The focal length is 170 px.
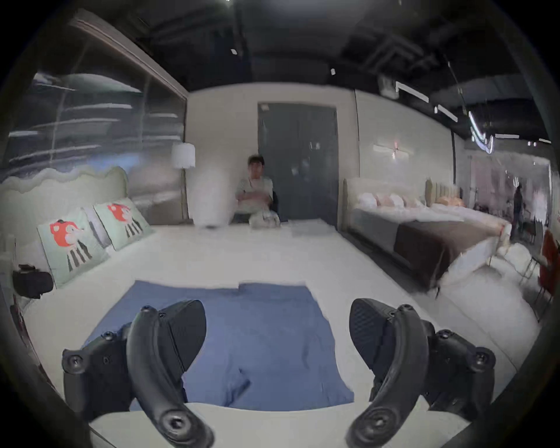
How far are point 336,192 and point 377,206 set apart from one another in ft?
2.675

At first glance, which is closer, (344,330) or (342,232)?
(344,330)

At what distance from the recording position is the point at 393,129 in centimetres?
257.3

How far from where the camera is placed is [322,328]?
1.120 ft

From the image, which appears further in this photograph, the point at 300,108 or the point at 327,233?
the point at 300,108

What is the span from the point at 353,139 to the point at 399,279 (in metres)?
2.536

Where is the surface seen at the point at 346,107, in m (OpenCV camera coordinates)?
(1.252, -2.234, 2.478)

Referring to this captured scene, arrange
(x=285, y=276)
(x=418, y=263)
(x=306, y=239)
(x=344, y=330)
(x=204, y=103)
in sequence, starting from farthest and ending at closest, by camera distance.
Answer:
1. (x=204, y=103)
2. (x=418, y=263)
3. (x=306, y=239)
4. (x=285, y=276)
5. (x=344, y=330)

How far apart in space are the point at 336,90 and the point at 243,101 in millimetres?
1791

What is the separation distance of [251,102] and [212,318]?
3.158 m

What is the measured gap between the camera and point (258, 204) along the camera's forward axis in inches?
67.76

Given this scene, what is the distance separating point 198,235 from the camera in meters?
1.048

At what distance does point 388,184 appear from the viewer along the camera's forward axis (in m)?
2.684

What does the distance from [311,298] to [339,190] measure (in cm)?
275.7

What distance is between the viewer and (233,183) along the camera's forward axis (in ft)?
8.863

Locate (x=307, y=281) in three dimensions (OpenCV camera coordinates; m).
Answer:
(0.097, 0.196, 0.554)

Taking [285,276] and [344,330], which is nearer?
[344,330]

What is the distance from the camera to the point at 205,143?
8.178 ft

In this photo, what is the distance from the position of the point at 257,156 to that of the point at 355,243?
6.039 feet

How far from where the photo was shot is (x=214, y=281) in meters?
0.543

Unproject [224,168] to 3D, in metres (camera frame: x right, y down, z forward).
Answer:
(-0.956, -0.964, 2.623)

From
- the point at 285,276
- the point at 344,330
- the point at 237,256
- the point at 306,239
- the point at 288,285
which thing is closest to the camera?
the point at 344,330

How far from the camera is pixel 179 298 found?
0.425 meters
